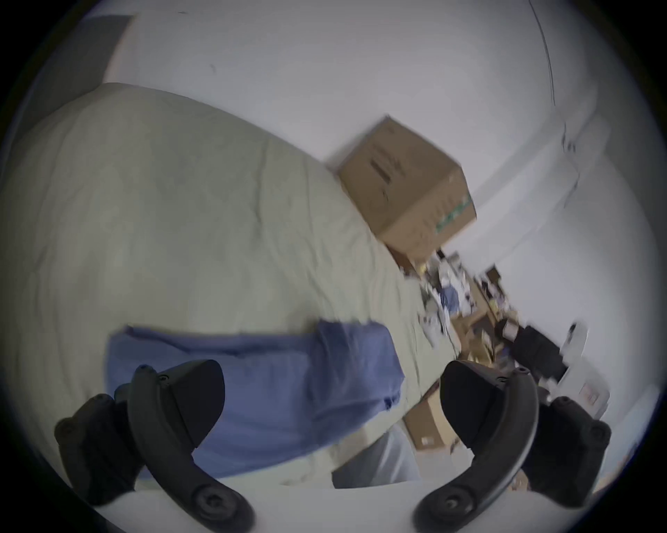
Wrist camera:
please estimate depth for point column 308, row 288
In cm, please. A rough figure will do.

36 cm

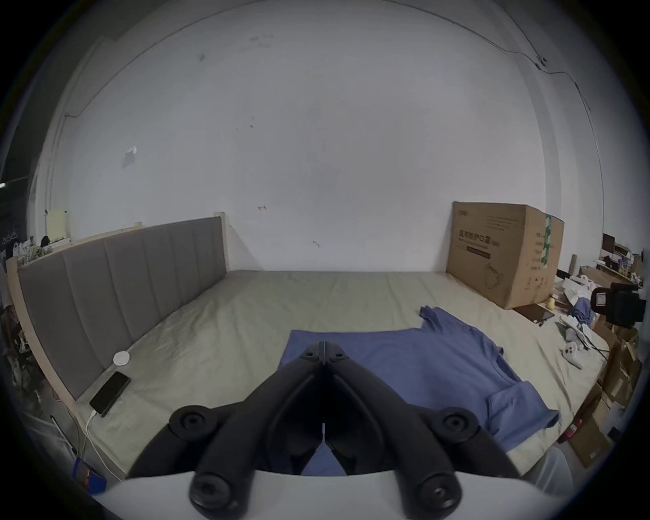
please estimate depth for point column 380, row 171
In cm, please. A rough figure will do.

106 cm

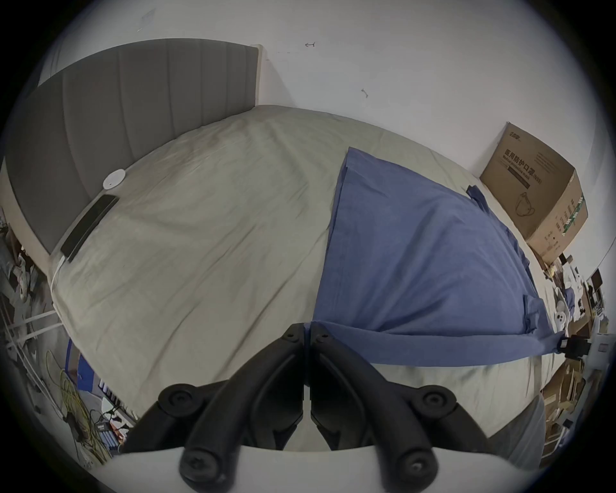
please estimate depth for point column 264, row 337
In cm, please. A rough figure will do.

14 cm

